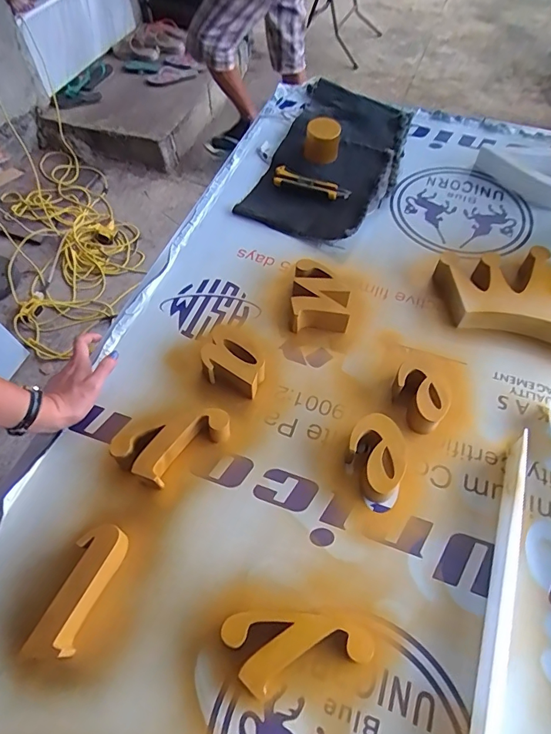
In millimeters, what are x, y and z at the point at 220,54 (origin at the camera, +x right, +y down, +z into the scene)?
(-245, -1396, 1989)

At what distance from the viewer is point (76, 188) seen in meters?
2.214

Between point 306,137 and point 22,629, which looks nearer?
point 22,629

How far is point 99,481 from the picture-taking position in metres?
0.536

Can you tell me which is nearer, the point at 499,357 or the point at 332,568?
the point at 332,568

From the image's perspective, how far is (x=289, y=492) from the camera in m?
0.530

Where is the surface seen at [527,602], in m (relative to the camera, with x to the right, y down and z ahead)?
(0.263, 0.246, 0.464)

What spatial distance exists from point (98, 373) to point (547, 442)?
579 mm

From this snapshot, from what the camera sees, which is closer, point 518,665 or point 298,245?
point 518,665

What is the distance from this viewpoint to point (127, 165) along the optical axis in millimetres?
2349

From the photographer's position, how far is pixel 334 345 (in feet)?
2.120

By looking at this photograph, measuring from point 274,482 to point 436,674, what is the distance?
247mm

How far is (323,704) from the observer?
0.421 metres

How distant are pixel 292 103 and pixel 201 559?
3.260 ft

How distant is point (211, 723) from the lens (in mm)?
415

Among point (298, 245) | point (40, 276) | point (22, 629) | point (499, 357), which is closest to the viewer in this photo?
point (22, 629)

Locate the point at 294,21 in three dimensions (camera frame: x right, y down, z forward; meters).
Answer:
(0.094, -1.756, 2.263)

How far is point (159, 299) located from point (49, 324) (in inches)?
48.41

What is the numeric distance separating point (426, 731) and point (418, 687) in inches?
1.29

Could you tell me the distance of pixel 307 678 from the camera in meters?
0.432

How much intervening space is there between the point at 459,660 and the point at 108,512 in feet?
1.315

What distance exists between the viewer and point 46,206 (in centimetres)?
209.8

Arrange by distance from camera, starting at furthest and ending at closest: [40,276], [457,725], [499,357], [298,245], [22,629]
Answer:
[40,276]
[298,245]
[499,357]
[22,629]
[457,725]
